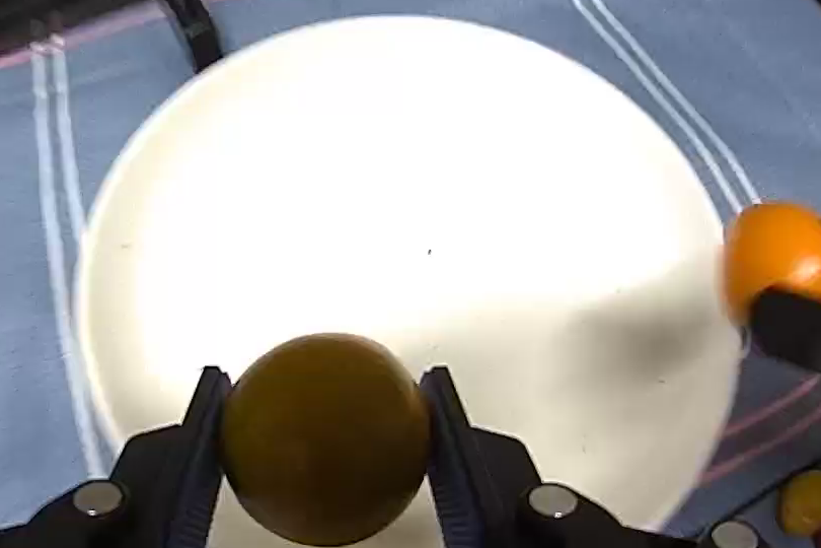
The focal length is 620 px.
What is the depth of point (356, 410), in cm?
9.9
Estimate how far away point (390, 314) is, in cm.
23.8
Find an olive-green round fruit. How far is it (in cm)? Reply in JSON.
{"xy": [324, 428], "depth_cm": 9.6}
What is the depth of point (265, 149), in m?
0.275
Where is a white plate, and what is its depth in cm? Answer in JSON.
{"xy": [443, 190], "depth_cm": 26.7}
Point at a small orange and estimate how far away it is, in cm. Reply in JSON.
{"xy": [780, 245], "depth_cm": 11.8}
